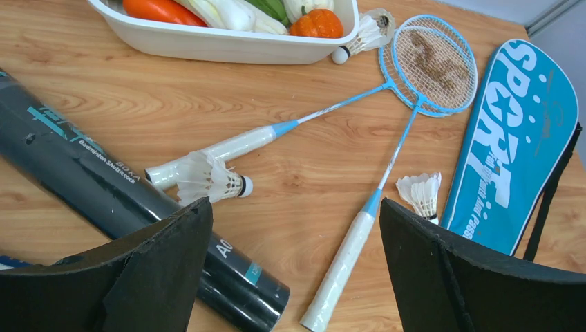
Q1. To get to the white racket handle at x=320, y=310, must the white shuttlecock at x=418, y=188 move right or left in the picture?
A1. left

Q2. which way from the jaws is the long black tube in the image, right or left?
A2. left

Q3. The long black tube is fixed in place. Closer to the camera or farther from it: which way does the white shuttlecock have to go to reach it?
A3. closer

